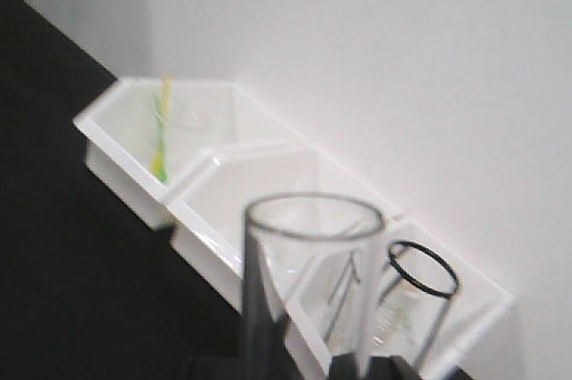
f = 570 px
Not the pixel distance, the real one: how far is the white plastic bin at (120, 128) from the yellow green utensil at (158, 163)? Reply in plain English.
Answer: About 2.4 inches, straight-line.
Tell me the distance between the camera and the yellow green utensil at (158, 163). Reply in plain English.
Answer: It's about 27.4 inches away.
